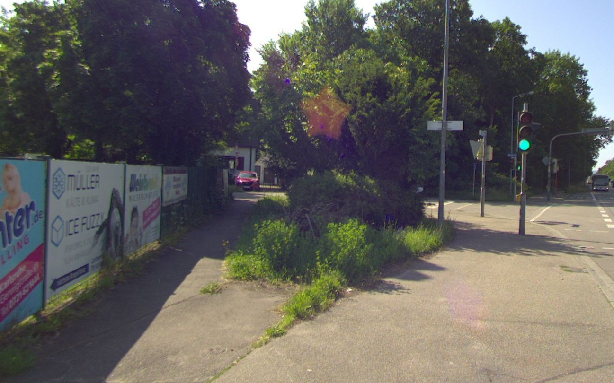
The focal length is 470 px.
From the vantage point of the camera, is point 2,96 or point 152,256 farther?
point 2,96

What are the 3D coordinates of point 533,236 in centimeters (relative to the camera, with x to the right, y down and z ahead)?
(618, 118, 1231)

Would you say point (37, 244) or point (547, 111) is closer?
point (37, 244)

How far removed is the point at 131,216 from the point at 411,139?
7891 millimetres

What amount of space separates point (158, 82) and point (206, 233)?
18.6 feet

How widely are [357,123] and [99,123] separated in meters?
7.82

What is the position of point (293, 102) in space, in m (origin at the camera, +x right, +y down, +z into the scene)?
(-0.36, -2.59, 14.22)

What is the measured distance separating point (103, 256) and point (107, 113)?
9847 millimetres

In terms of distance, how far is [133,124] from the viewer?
1471cm

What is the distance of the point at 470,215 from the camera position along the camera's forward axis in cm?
1893

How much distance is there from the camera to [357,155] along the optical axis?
14.6 m

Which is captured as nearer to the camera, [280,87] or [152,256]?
[152,256]

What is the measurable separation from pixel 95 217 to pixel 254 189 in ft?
95.3

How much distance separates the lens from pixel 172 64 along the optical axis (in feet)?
48.5

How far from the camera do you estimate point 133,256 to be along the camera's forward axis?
7677mm

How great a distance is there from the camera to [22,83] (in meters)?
17.8

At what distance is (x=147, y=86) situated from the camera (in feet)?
48.7

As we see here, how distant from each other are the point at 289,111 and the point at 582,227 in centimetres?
1012

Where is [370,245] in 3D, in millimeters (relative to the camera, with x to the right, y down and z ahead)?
(1102, 874, 7968)

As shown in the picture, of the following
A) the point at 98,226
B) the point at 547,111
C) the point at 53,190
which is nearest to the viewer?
the point at 53,190

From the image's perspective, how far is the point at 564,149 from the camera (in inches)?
2388

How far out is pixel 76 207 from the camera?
565 cm

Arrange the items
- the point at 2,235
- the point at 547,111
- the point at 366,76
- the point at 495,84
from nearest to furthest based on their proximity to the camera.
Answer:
the point at 2,235, the point at 366,76, the point at 495,84, the point at 547,111
